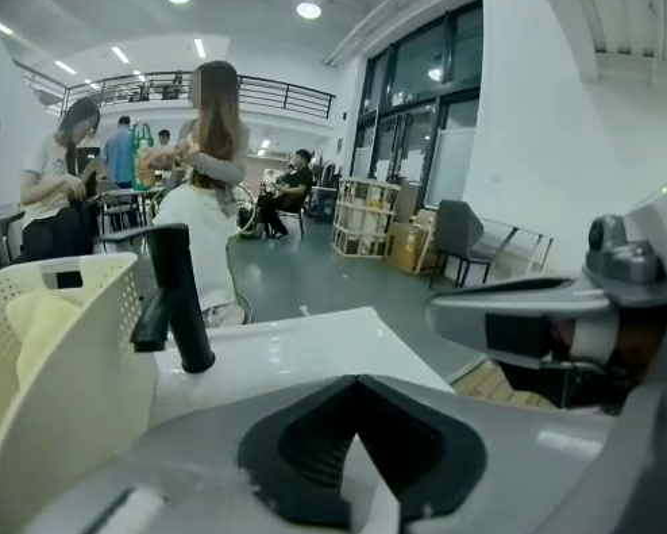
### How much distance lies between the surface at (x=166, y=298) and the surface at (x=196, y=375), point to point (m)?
0.11

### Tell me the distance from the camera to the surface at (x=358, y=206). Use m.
2.14

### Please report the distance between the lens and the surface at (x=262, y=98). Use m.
4.37

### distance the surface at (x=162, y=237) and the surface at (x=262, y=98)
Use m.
6.31

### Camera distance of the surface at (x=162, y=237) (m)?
0.16

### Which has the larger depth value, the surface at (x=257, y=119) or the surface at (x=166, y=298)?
surface at (x=257, y=119)

